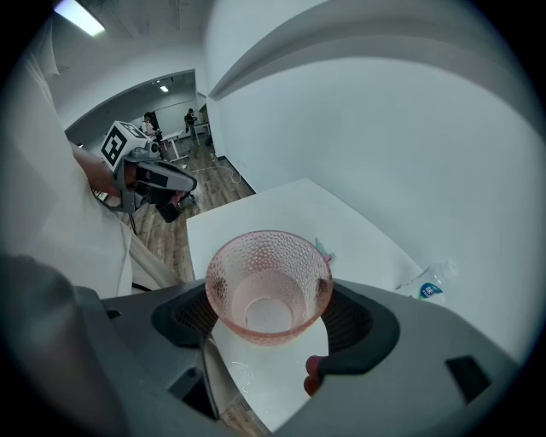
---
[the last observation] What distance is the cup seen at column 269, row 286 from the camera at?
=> around 104 millimetres
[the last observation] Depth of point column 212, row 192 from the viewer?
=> around 1947 millimetres
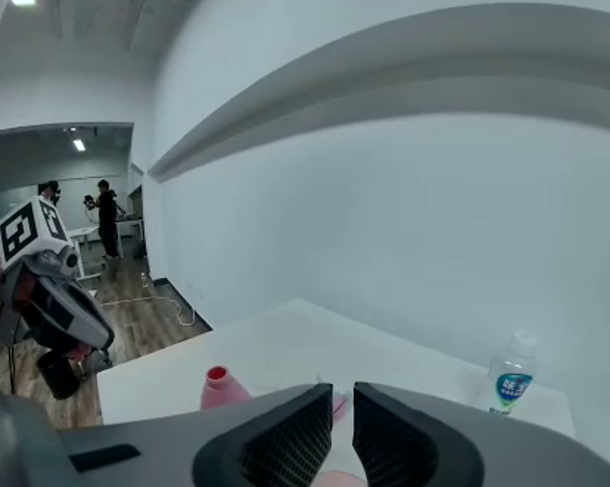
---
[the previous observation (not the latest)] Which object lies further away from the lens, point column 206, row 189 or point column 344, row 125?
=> point column 206, row 189
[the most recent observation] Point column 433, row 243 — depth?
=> around 457 millimetres
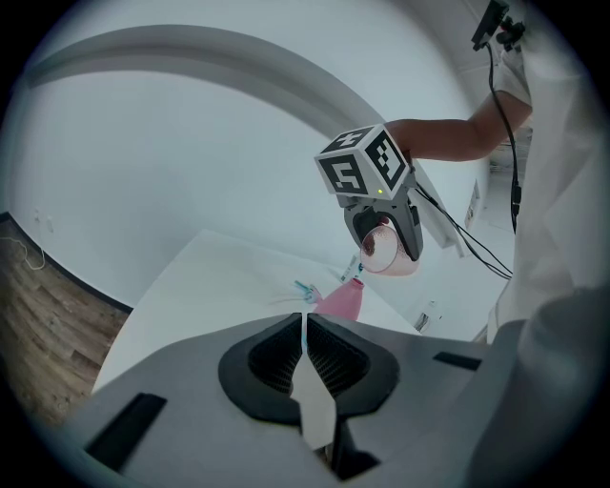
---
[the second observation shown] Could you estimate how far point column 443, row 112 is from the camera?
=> around 419 millimetres
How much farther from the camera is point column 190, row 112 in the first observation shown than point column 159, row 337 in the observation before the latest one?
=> 1570 millimetres
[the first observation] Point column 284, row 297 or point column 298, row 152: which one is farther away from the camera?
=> point column 298, row 152
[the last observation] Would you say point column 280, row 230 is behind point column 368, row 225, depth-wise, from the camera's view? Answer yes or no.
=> yes
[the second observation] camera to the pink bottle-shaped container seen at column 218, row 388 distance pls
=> around 201 millimetres
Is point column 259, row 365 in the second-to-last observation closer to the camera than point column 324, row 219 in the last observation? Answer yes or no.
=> yes
